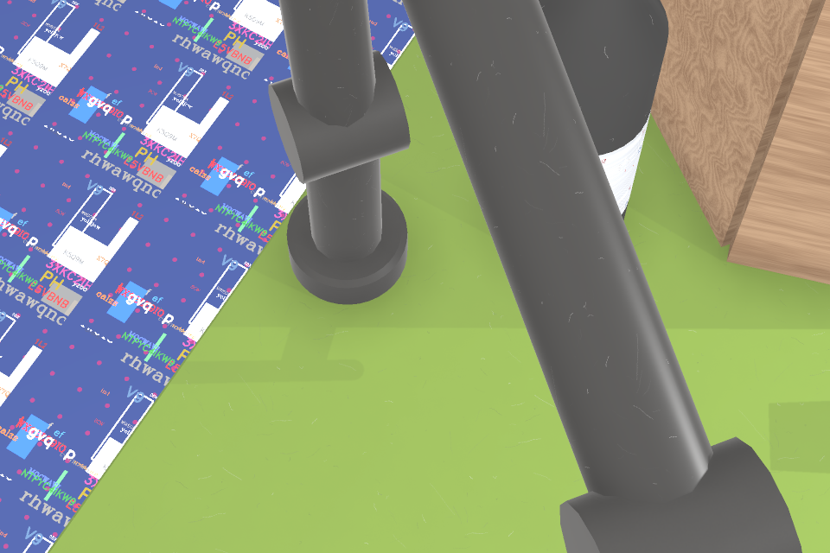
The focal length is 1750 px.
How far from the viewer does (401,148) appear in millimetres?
1048

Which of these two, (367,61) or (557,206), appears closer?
(557,206)

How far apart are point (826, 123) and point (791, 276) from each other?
204 millimetres

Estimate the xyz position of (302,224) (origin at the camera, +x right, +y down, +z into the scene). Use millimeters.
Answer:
(-76, -35, 1188)

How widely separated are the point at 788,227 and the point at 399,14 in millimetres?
959

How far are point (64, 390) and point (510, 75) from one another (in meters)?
1.283

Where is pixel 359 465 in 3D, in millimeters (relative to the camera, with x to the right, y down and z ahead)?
(-37, 124, 1152)

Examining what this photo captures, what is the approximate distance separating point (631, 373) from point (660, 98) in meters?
0.644

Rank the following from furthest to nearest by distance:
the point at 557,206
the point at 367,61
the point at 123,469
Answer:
the point at 123,469, the point at 367,61, the point at 557,206

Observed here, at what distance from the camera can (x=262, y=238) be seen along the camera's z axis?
1.907 metres

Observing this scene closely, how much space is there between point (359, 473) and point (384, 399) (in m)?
0.054

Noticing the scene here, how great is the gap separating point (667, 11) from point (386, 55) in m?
0.871

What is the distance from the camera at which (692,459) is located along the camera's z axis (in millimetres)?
618

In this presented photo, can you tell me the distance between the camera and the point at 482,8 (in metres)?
0.629

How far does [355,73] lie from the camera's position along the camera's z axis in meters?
0.986

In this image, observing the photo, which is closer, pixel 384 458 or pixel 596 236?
pixel 596 236

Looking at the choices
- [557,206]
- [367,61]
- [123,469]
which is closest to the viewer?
[557,206]

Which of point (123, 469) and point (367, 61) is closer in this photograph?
point (367, 61)

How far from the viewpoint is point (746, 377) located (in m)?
1.179

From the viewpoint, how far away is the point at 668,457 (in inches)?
24.20

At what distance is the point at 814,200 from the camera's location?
43.73 inches

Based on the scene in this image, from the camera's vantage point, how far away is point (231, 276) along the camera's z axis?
188.7cm

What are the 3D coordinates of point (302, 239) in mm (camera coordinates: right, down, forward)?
(-76, -25, 1183)
